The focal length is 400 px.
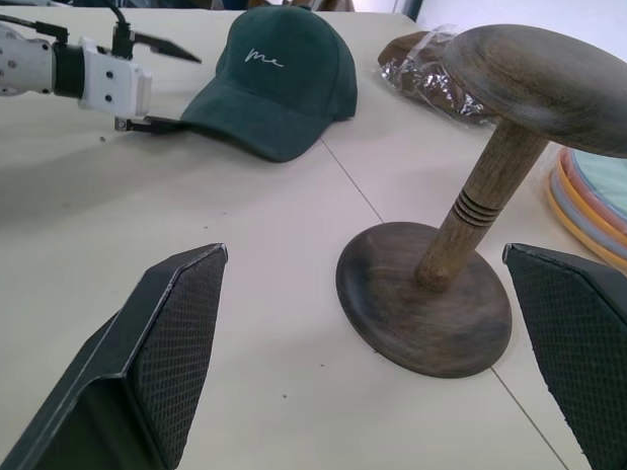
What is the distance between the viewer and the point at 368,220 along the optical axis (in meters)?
0.40

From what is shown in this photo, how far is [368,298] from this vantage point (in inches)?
12.24

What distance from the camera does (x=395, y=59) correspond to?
0.58 metres

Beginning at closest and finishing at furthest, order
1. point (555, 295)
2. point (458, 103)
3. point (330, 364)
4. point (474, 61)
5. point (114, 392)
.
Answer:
1. point (114, 392)
2. point (555, 295)
3. point (474, 61)
4. point (330, 364)
5. point (458, 103)

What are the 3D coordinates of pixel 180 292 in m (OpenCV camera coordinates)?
(-0.024, 0.010, 0.072)

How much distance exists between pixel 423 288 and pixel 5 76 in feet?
1.18

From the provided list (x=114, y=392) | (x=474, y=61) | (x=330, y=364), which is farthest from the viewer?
(x=330, y=364)

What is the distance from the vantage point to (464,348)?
0.30 meters

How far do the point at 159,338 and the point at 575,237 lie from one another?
1.511 ft

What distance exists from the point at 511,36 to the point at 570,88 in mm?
51

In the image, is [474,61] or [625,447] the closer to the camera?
[625,447]

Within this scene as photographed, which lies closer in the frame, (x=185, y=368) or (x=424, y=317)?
(x=185, y=368)

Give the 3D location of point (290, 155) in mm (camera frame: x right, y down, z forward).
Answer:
(-25, -87, 435)

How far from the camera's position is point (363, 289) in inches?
12.48

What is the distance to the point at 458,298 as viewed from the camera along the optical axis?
321mm

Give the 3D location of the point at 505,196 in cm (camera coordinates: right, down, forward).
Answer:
(11.5, -2.3, 23.8)

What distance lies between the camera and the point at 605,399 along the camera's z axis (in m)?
0.07

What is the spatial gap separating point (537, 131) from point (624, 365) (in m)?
0.14

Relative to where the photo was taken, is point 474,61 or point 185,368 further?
point 474,61

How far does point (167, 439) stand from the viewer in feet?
0.22

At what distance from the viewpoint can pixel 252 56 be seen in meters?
0.43

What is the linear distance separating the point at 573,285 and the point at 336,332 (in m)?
0.23

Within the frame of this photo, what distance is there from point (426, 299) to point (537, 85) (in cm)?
18.3
